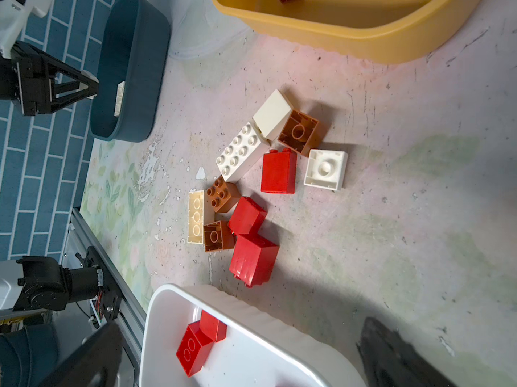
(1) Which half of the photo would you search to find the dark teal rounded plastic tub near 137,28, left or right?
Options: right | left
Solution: left
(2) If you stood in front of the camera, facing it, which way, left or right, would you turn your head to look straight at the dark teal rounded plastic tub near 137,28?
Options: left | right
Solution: right
